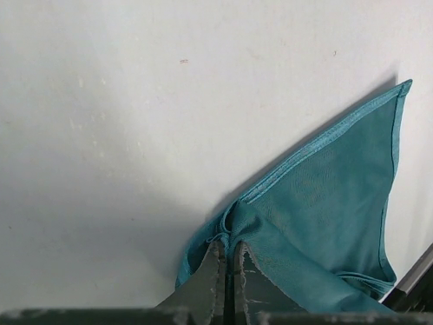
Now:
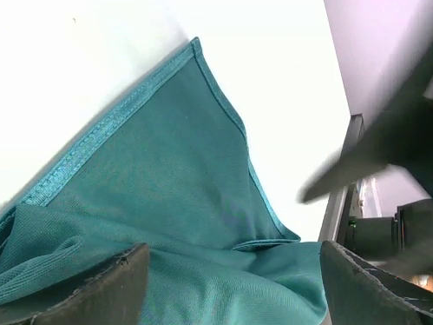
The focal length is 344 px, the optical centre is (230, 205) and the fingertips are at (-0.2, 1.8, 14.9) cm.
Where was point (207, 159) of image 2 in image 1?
[360, 189]
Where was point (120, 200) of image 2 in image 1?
[291, 209]
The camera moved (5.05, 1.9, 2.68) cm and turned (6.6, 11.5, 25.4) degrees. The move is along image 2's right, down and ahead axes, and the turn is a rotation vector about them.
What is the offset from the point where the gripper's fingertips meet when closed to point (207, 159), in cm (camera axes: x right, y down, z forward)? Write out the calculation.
Same point in image 1: (360, 189)
Lens distortion: small
Without the rotation = (360, 189) rotated by (-6.6, -11.5, -25.4) degrees = (278, 191)
Shift in x = 278 − 207 = 71 px
Pixels from centre = 278 − 230 = 48 px
Depth = (focal length × move right − pixels from centre × move ahead) ÷ shift = (344 × 5.05 − 48 × 2.68) ÷ 71 = (1737.2 − 128.64) ÷ 71 = 1608.56 ÷ 71 = 22.7 cm
Right of the camera = (x − centre x) × depth ÷ focal length = (207 − 230) × 22.7 ÷ 344 = -1.5 cm
Down from the camera = (y − centre y) × depth ÷ focal length = (159 − 205) × 22.7 ÷ 344 = -3.0 cm
Offset = (right, down, depth) − fingertips = (-1.5, -3.0, 22.7) − (-0.2, 1.8, 14.9) = (-1.3, -4.8, 7.8) cm
Between the fingers? no
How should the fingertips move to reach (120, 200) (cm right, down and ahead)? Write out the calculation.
Same point in image 1: (291, 209)
Lens distortion: small
Without the rotation = (291, 209) rotated by (-6.6, -11.5, -25.4) degrees = (228, 236)
Shift in x = 228 − 120 = 108 px
Pixels from centre = 228 − 230 = -2 px
Depth = (focal length × move right − pixels from centre × move ahead) ÷ shift = (344 × 5.05 − (-2) × 2.68) ÷ 108 = (1737.2 − (-5.36)) ÷ 108 = 1742.56 ÷ 108 = 16.1 cm
Right of the camera = (x − centre x) × depth ÷ focal length = (120 − 230) × 16.1 ÷ 344 = -5.1 cm
Down from the camera = (y − centre y) × depth ÷ focal length = (200 − 205) × 16.1 ÷ 344 = -0.2 cm
Offset = (right, down, depth) − fingertips = (-5.1, -0.2, 16.1) − (-0.2, 1.8, 14.9) = (-4.9, -2.0, 1.2) cm
Between the fingers? no
